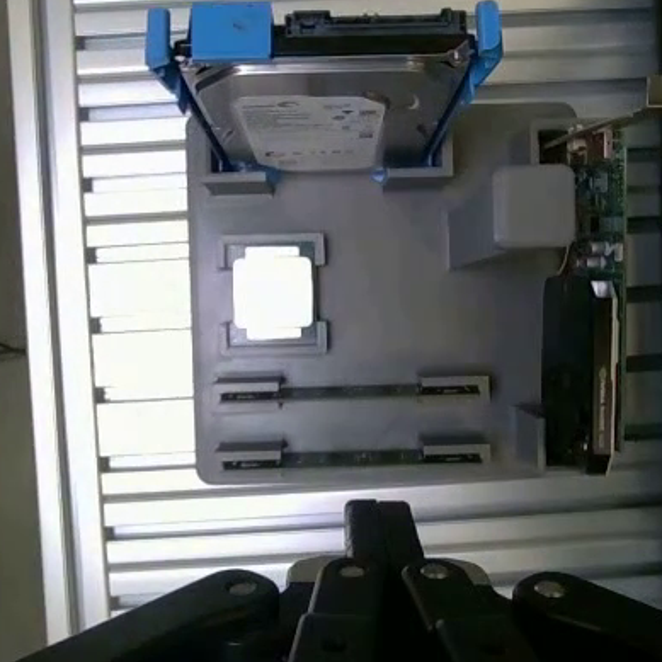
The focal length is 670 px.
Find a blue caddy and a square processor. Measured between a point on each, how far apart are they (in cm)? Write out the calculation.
Blue caddy: at (315, 113), depth ≈ 26.6 cm
Square processor: at (273, 295), depth ≈ 35.7 cm
Gap across the image ≈ 7.4 cm
Depth gap = 35.7 − 26.6 = 9.1 cm
Distance = √(gap across the image² + depth gap²) = √(7.4² + 9.1²) = 11.7 cm
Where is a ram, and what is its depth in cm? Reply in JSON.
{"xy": [349, 390], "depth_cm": 37.0}
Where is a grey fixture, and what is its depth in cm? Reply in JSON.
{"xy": [363, 291], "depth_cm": 36.9}
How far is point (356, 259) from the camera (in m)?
0.37
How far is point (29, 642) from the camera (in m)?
1.26
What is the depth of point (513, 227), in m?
0.23
